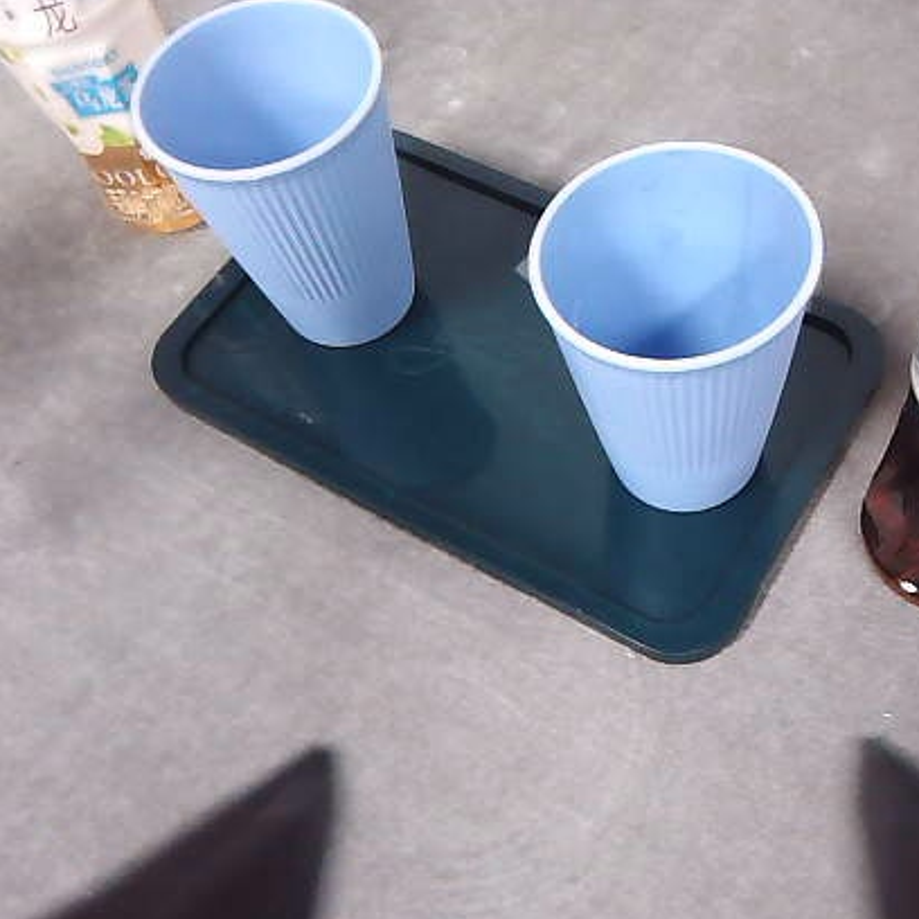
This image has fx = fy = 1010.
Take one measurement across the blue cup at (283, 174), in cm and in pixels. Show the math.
Actual span ≈ 7.0 cm
Edge pixels: (183, 190), (394, 157)
Span in pixels = sqrt((394 - 183)^2 + (190 - 157)^2) = 214 px
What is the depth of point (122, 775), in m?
0.353
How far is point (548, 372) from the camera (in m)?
0.405
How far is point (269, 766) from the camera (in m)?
0.349
